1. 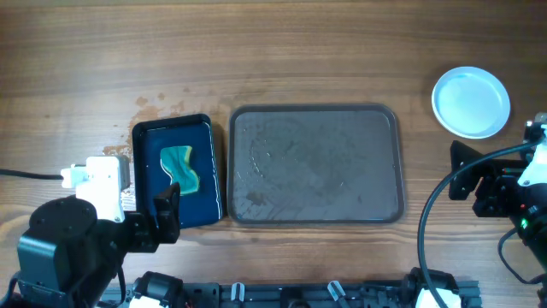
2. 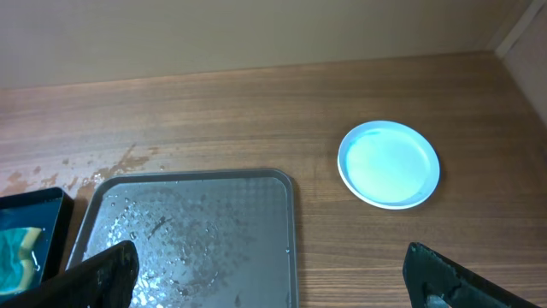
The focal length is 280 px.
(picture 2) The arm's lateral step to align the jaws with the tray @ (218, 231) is 9.9 cm to the left.
